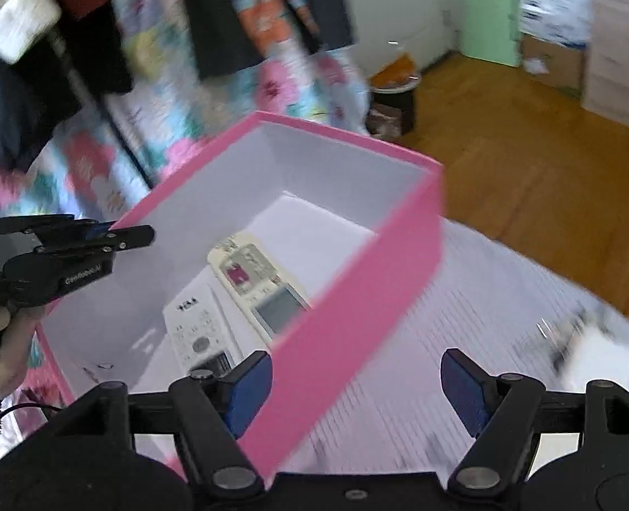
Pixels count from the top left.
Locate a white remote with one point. x=194, y=330
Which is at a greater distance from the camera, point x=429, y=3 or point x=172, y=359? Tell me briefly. Point x=429, y=3 is deeper.
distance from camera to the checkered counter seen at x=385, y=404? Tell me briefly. I can't see the checkered counter here.
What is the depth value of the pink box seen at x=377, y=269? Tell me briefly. Depth: 26.9 cm.
